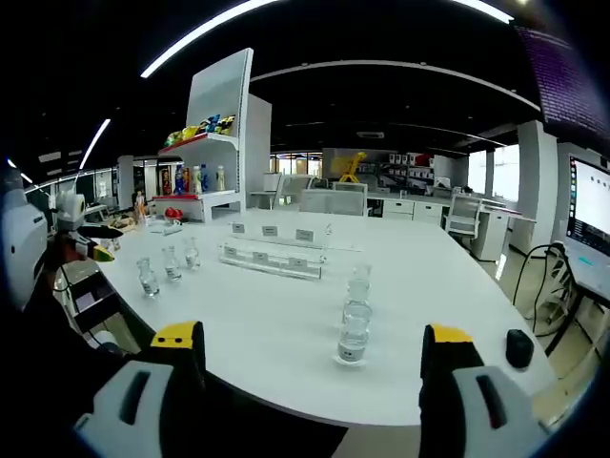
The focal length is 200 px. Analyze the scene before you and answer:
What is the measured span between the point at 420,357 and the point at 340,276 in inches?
12.25

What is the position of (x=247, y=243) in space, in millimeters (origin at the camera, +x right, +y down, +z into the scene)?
(-198, 41, 586)

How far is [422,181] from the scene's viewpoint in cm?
498.2

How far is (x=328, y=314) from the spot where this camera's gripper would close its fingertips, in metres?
0.270

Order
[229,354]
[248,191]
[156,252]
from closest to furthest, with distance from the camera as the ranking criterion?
[229,354], [156,252], [248,191]

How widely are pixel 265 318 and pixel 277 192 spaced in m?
1.464

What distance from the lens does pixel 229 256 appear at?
0.586 m

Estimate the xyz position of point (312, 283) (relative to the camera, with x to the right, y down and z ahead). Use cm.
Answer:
(-0.2, 13.3, 48.7)

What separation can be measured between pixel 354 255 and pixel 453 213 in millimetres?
2314

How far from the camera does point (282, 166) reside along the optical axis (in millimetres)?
5514

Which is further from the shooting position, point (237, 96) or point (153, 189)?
point (153, 189)

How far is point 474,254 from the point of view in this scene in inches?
90.59

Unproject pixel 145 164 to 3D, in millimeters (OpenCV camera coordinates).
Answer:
(-6547, -2558, 5506)

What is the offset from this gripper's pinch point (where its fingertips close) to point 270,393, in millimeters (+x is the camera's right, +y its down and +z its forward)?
(-67, 158, 67)

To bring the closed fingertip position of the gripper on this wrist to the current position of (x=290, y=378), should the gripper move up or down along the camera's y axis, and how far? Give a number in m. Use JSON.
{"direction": "down", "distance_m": 0.151}

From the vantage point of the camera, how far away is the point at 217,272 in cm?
52.1

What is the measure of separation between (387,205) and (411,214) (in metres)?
0.333

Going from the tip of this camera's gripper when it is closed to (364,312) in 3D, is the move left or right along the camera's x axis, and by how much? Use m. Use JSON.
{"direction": "right", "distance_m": 0.057}

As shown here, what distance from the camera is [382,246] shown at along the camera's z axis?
0.745 metres

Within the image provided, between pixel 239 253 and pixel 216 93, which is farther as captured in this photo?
pixel 216 93

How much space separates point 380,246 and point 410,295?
1.111ft

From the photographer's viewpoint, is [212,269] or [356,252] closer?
[212,269]

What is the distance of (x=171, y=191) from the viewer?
1289 millimetres

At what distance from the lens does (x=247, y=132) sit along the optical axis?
3020 millimetres

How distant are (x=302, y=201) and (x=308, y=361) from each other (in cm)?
126.1

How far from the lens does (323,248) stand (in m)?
0.545

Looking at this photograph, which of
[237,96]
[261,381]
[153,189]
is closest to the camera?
[261,381]
